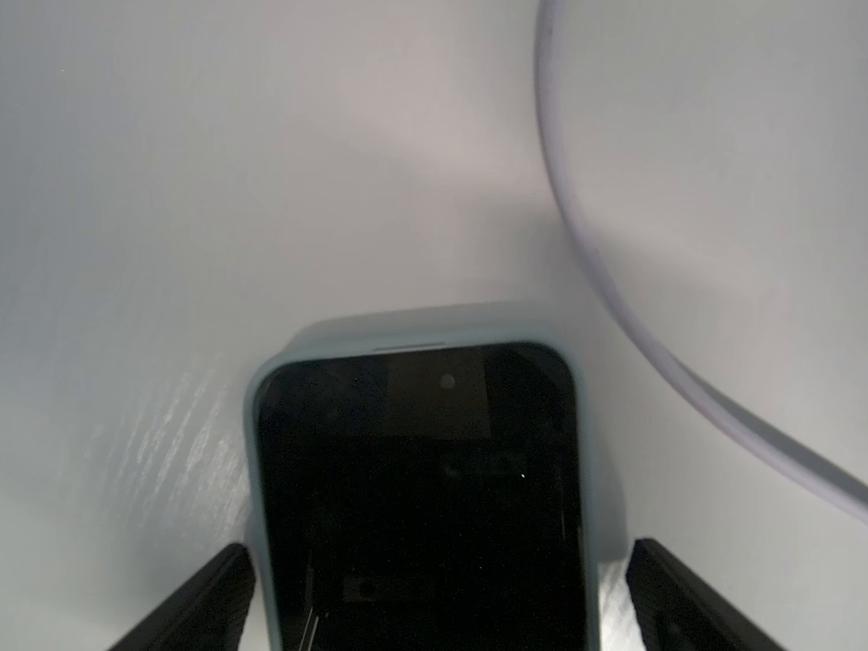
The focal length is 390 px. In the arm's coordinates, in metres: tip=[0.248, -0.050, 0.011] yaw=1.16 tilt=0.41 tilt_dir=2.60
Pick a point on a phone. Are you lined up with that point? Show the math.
Phone: at (415, 448)
Where the gripper would land: (441, 547)
Offset right in the picture ≈ -0.006 m
Offset up in the picture ≈ 0.024 m
Picture right, in the arm's axes = (cos(yaw), sin(yaw)) = (cos(1.16), sin(1.16)) = (0.399, 0.917)
Picture up, in the arm's axes = (-sin(yaw), cos(yaw)) = (-0.917, 0.399)
Move = offset right · picture right + offset up · picture up = -0.006 · (0.399, 0.917) + 0.024 · (-0.917, 0.399) = (-0.024, 0.004) m
Target = tip + move = (0.248, -0.050) + (-0.024, 0.004) = (0.224, -0.046) m
Distance to move = √((-0.024)² + 0.004²) = 0.024 m
Lined up (within 0.02 m)? 0.024 ≥ 0.02, so no
